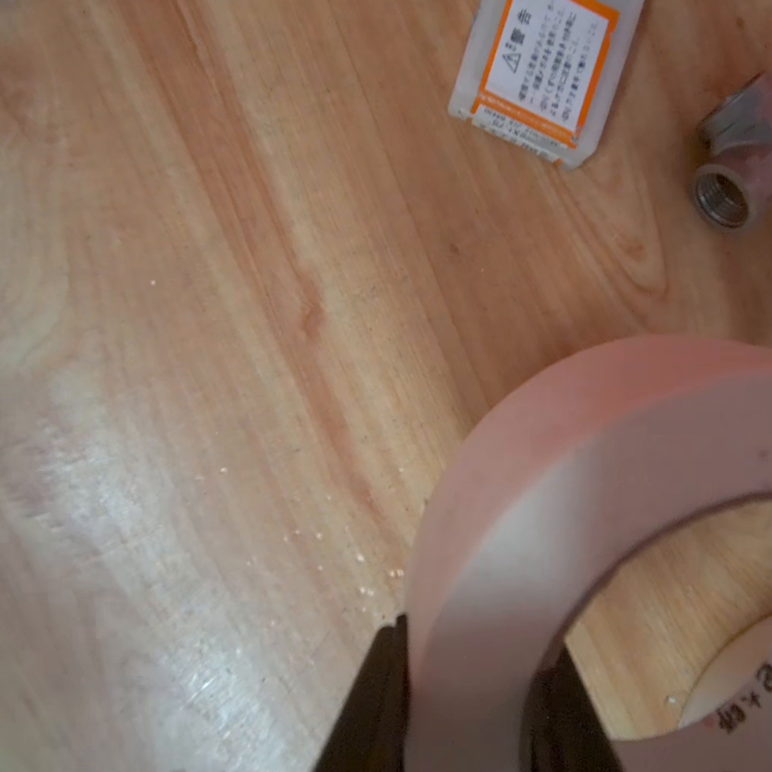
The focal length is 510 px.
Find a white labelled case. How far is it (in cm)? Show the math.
Pixel: (545, 46)
Opposite edges: (479, 7), (628, 53)
Apparent size = √((628 − 479)² + (53 − 7)²) = 156 px
Actual size ≈ 4.8 cm
Distance = focal length × actual size ÷ apparent size = 510 × 4.8 ÷ 156 = 15.7 cm
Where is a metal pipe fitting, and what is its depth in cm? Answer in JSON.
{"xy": [762, 142], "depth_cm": 16.3}
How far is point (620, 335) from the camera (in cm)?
18.1
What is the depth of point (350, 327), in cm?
16.4
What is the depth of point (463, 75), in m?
0.149
